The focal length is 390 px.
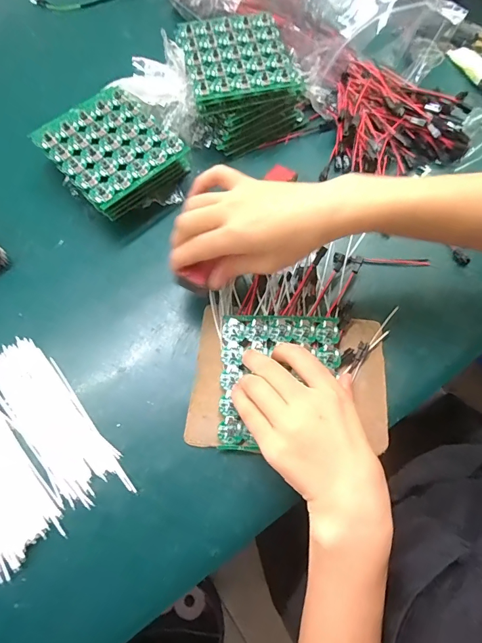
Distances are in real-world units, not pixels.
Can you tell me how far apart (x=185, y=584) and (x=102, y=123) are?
430 millimetres

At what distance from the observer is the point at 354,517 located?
0.807 feet

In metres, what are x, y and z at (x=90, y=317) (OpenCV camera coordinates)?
(-0.145, -0.003, 0.372)

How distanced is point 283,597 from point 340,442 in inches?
14.00

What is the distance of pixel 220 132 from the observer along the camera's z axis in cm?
43.4

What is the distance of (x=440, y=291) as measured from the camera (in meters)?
0.398

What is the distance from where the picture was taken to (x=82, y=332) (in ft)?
1.201

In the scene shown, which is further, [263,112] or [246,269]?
[263,112]

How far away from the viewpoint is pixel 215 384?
354mm

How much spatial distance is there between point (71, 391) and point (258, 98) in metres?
0.355

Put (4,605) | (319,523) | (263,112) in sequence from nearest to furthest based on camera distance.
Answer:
(319,523), (4,605), (263,112)

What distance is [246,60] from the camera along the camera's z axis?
1.362 ft

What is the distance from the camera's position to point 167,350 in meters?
0.365

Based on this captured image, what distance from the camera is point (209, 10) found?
19.09 inches

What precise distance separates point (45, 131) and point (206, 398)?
1.037 ft

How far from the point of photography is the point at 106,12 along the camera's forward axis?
531 millimetres

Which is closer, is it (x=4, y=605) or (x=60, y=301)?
(x=4, y=605)

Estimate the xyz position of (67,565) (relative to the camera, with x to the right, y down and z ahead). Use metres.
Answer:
(-0.132, 0.186, 0.295)

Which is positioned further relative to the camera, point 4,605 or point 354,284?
point 354,284

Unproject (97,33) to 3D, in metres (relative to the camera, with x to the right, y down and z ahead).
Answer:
(-0.196, -0.392, 0.526)

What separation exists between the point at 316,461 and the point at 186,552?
13.4 cm

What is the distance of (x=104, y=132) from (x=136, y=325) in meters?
0.203

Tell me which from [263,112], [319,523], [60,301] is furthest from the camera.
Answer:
[263,112]
